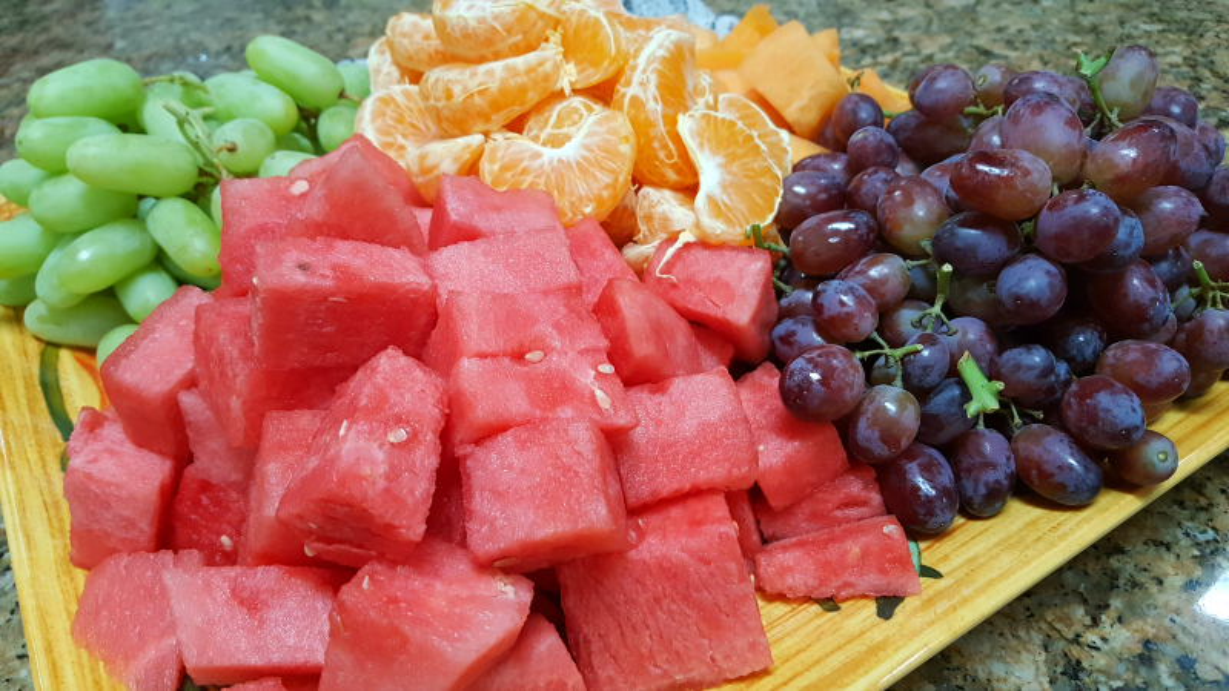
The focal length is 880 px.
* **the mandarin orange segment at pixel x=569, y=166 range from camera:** 21.9 centimeters.
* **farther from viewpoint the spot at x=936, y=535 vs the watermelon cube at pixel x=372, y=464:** The spot at x=936, y=535.
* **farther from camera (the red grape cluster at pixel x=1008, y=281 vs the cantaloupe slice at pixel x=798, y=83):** The cantaloupe slice.
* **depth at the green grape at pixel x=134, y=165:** 22.5 centimeters.
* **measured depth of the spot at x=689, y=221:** 22.1 centimeters.
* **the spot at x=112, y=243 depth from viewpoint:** 23.1 centimeters.
